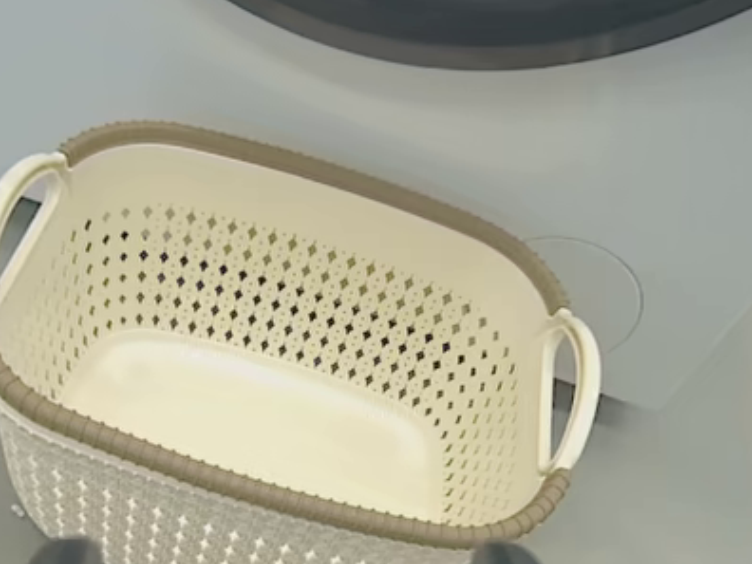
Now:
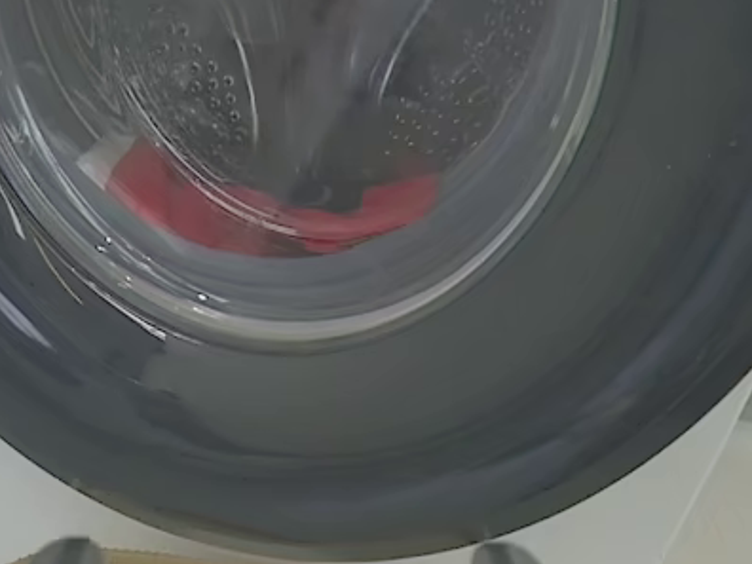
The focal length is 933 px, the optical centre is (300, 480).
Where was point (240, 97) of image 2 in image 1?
out of view
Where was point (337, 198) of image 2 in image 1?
out of view
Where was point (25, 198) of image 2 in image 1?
out of view
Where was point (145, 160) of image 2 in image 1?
out of view
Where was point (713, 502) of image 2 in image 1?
out of view
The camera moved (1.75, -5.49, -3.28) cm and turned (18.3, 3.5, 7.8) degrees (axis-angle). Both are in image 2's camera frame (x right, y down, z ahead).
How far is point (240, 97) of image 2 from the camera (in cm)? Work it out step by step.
Same point in image 1: out of view, so can't triangulate
Estimated depth ≈ 50.2 cm
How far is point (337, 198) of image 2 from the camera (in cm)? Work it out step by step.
Same point in image 1: out of view, so can't triangulate
Estimated depth ≈ 50.6 cm
